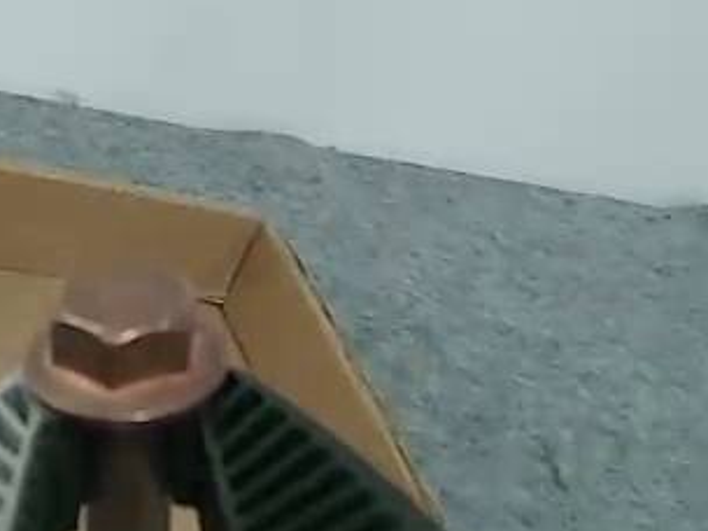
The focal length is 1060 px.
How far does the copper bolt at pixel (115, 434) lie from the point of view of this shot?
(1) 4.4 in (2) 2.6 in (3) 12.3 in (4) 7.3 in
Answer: 1
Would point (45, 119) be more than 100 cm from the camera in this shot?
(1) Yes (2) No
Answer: 2
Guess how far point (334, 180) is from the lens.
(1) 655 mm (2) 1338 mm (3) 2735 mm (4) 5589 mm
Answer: 1
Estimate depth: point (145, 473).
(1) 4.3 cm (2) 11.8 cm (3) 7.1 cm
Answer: 2
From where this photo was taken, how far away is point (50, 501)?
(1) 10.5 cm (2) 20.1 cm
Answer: 1
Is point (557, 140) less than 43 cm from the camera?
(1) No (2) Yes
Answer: 1
